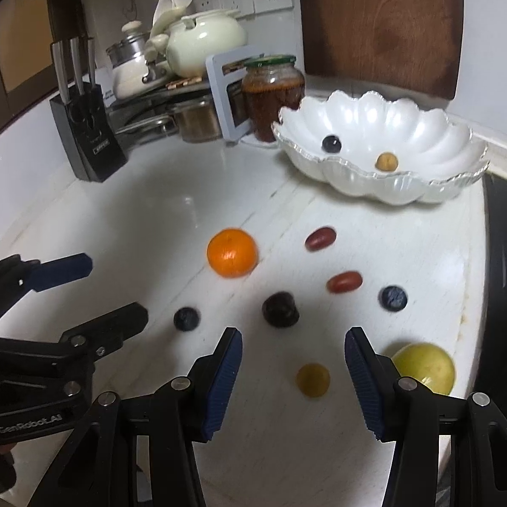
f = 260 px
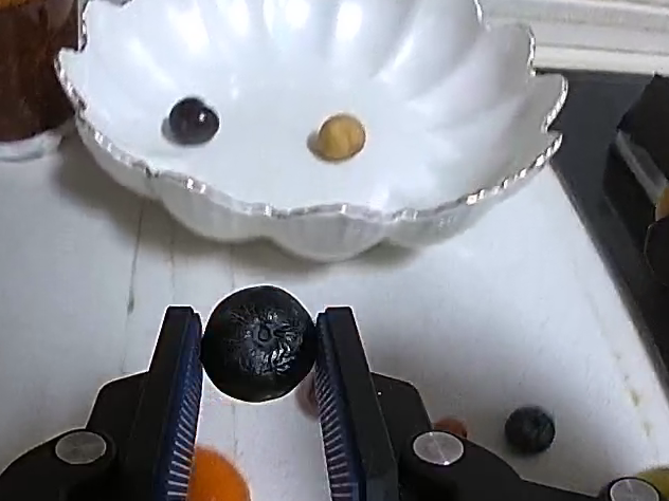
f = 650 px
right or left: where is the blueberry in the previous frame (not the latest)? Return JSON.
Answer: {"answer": "right"}
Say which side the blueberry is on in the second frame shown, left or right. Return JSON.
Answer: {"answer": "right"}
